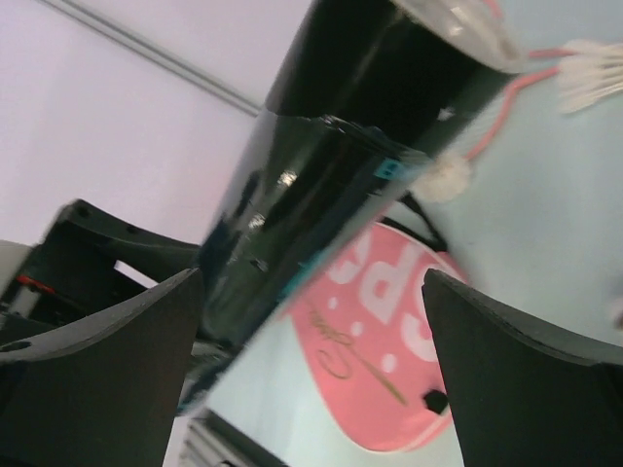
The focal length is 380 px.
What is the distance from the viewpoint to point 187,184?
854 mm

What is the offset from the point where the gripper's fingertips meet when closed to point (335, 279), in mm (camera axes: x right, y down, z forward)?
(29, 46, 400)

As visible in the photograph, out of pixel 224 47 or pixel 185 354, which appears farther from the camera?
pixel 224 47

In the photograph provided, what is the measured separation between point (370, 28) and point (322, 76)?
1.9 cm

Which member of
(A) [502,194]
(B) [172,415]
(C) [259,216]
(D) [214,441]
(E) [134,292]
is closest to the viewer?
(B) [172,415]

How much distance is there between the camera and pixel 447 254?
16.60 inches

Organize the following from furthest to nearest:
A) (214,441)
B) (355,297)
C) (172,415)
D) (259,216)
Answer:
(214,441) → (355,297) → (259,216) → (172,415)

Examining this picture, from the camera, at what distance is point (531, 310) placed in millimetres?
341

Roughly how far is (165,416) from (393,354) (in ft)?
1.113

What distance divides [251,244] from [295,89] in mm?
70

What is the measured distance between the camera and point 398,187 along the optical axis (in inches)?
5.46

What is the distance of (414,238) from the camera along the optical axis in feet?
1.477

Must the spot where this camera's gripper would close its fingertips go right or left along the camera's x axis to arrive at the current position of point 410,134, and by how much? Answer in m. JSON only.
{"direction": "right", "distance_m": 0.031}

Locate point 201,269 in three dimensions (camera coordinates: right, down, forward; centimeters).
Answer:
(-6.0, 1.8, 20.2)

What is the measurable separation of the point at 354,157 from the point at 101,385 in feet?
0.306

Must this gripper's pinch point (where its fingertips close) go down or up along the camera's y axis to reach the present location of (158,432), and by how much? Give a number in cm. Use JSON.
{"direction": "down", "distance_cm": 4.0}

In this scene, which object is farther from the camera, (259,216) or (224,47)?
(224,47)

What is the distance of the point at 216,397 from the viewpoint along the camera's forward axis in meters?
0.755

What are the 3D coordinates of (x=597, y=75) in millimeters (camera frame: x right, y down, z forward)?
(242, -138, 324)

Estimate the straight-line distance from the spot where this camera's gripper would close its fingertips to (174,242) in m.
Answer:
0.157

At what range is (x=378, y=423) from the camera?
0.405 meters

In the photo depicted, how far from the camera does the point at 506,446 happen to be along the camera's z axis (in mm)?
87

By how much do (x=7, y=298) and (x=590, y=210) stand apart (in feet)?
1.437

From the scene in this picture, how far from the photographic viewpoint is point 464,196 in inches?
17.09

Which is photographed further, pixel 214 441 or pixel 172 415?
pixel 214 441

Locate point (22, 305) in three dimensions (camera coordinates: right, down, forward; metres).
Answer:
(-0.173, 0.041, 0.222)

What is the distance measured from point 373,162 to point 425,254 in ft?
1.050
